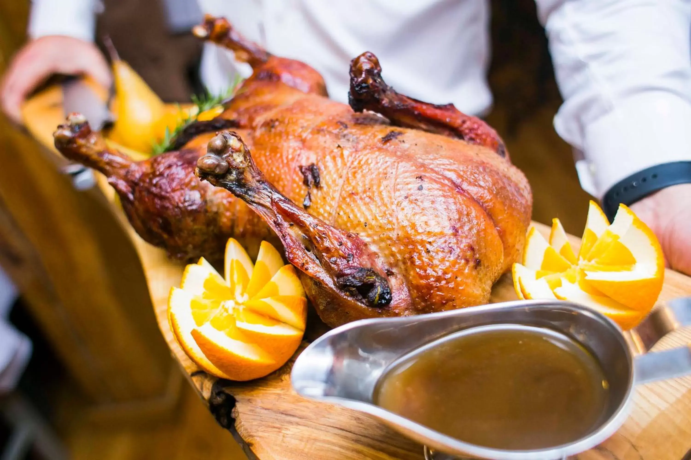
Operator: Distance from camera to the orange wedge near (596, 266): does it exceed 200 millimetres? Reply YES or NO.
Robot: YES
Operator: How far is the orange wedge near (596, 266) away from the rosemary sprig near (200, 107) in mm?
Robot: Around 339 millimetres, point to point.
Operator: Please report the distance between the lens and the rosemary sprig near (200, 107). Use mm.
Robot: 598 millimetres.
